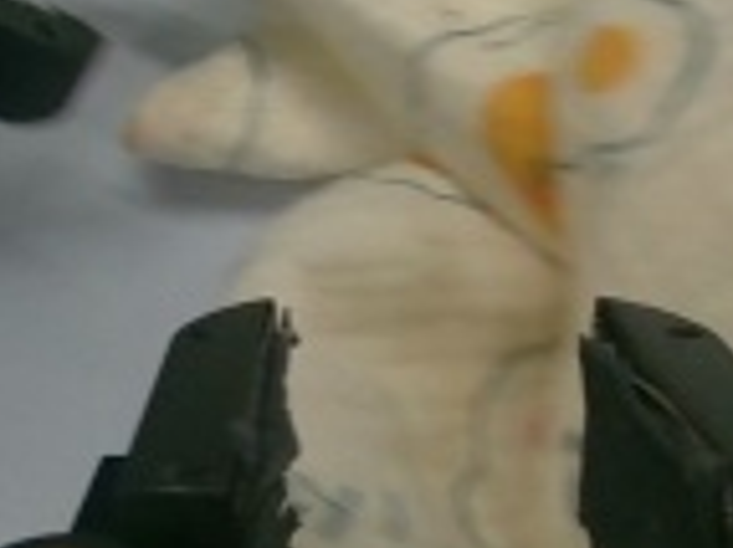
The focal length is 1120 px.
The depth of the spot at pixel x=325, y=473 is 16.0 centimetres.
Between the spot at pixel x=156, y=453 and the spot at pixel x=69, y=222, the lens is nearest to the spot at pixel x=156, y=453.
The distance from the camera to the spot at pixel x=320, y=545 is 15.0 centimetres.
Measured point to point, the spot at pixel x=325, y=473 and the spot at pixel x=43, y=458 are 6.7 centimetres apart.
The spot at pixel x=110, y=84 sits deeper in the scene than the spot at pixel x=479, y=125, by 6.8 centimetres.
